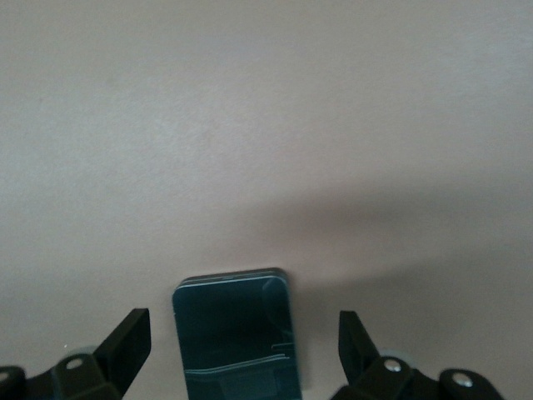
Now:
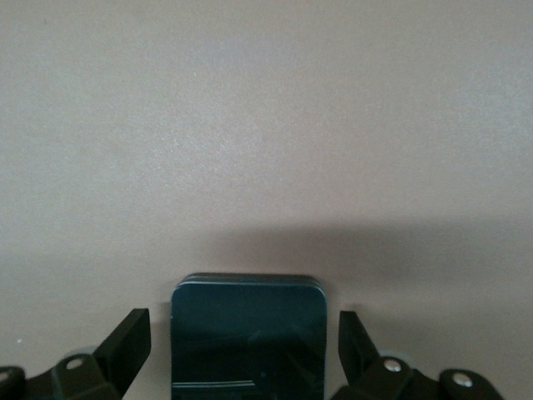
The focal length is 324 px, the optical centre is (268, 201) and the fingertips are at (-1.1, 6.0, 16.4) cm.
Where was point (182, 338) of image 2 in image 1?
[188, 333]
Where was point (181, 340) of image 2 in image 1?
[187, 334]
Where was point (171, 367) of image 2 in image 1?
[182, 358]
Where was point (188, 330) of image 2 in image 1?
[191, 325]
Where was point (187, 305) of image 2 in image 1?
[187, 304]
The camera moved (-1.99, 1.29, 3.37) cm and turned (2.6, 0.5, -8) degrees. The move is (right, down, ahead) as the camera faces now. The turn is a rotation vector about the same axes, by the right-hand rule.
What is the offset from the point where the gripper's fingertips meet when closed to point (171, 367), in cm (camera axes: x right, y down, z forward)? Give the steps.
Same point in image 1: (182, 358)
Lens distortion: small
Without the rotation = (182, 358) rotated by (-2.6, -0.5, 8) degrees = (154, 363)
Parallax in x = 154 - 171 = -17 px
Pixels from centre = 154 - 268 = -114 px
Depth = (focal length * move right - pixels from centre * move ahead) / parallax = (324 * (-1.99) - (-114) * 3.37) / (-17) = (-644.76 - (-384.18)) / (-17) = -260.58 / (-17) = 15.3 cm
Right of the camera = (x - centre x) * depth / focal length = (171 - 268) * 15.3 / 324 = -4.6 cm
Down from the camera = (y - centre y) * depth / focal length = (367 - 201) * 15.3 / 324 = 7.8 cm
From the fingertips = (right, down, depth) - fingertips = (-4.6, 7.8, 15.3) - (-1.1, 6.0, 16.4) = (-3.5, 1.8, -1.1) cm
Would the fingertips close on that exact spot? no
